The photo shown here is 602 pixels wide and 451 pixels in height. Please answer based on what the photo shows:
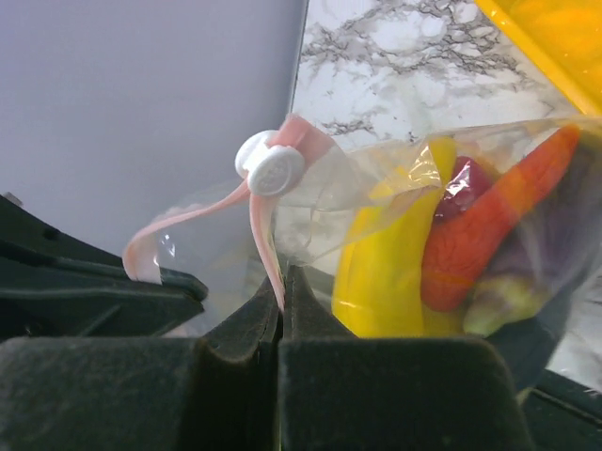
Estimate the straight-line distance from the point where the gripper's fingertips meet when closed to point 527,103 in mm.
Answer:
357

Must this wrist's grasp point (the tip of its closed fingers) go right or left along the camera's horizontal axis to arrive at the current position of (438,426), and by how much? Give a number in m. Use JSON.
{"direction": "right", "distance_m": 0.017}

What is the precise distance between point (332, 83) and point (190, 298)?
498mm

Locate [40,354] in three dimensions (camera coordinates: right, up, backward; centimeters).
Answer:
(-2.4, -1.2, -3.3)

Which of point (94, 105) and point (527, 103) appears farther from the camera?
point (94, 105)

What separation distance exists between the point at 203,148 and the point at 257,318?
0.567 meters

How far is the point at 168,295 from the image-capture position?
158 mm

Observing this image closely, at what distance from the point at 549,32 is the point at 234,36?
0.452m

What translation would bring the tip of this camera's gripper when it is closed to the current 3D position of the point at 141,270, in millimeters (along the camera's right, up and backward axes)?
(-65, 1, -13)

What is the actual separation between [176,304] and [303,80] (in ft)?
1.803

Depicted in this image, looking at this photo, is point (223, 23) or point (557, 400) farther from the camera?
point (223, 23)

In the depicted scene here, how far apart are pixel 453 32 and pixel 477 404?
49.9 centimetres

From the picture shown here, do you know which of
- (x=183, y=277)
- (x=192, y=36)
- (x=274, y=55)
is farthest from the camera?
(x=274, y=55)

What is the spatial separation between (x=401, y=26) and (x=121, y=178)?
0.448m

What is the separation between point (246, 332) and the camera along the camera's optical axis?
83 millimetres

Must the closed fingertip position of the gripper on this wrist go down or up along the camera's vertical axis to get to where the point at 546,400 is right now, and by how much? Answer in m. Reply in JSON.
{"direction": "down", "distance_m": 0.151}

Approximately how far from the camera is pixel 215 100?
61.0 centimetres

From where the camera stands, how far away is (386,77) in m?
0.503

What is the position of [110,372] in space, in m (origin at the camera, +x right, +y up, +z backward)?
(-0.017, -0.013, -0.032)

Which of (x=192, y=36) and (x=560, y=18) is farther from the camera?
(x=192, y=36)

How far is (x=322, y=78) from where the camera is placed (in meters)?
0.593

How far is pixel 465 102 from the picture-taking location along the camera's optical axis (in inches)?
16.60

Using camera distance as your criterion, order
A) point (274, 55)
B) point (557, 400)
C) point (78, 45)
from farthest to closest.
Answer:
1. point (274, 55)
2. point (78, 45)
3. point (557, 400)

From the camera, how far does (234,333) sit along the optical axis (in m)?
0.083

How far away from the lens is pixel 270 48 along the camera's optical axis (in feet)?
2.143

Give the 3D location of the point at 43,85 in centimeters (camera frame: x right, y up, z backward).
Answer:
(-32.9, 17.9, -46.2)

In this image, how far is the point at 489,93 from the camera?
15.81 inches
